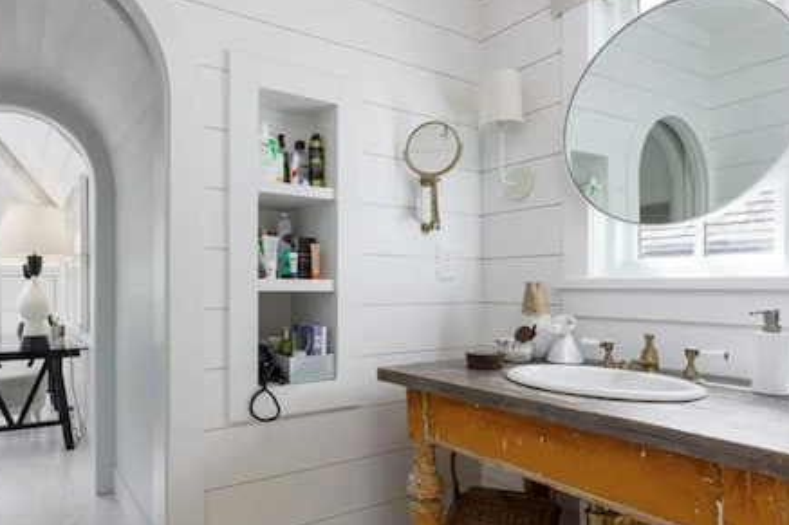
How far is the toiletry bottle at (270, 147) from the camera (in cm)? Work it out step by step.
Opposite edges: (267, 121), (270, 180)
True size ≈ 19.8 cm
Size in the image = sqrt((270 - 267)^2 + (180 - 121)^2) = 59 px
Focal length ≈ 540 px
Depth = focal length * true size / size in the image = 540 * 19.8 / 59 = 181.2 cm
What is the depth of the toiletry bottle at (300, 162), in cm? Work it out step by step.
Opposite edges: (299, 139), (300, 184)
True size ≈ 15.9 cm
Size in the image = sqrt((300 - 299)^2 + (184 - 139)^2) = 45 px
Depth = focal length * true size / size in the image = 540 * 15.9 / 45 = 190.8 cm
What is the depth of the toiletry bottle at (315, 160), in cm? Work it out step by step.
Opposite edges: (316, 132), (316, 186)
True size ≈ 19.1 cm
Size in the image = 186 - 132 = 54 px
Depth = focal length * true size / size in the image = 540 * 19.1 / 54 = 191.0 cm
